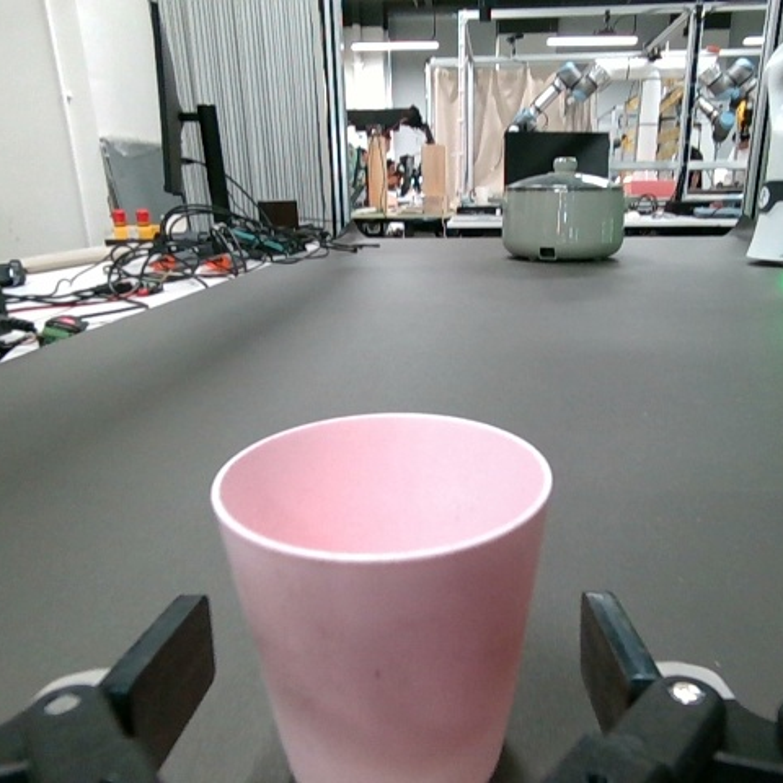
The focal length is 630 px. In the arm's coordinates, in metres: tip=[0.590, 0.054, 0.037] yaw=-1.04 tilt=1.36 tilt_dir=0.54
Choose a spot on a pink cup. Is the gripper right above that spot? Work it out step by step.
Pink cup: at (382, 534)
Spot straight below the gripper: (407, 736)
Gap right in the picture ~ -0.006 m
Gap up in the picture ~ 0.023 m
Picture right, in the arm's axes = (cos(yaw), sin(yaw)) = (cos(-1.04), sin(-1.04)) = (0.506, -0.862)
Picture up, in the arm's axes = (-sin(yaw), cos(yaw)) = (0.862, 0.506)
Move = gap right * picture right + gap up * picture up = -0.006 * (0.506, -0.862) + 0.023 * (0.862, 0.506) = (0.017, 0.017) m
Goal = tip + move = (0.590, 0.054) + (0.017, 0.017) = (0.607, 0.071) m
Length of the move = sqrt(0.017**2 + 0.017**2) = 0.024 m
Lined up (within 0.02 m)? 0.024 >= 0.02, so no
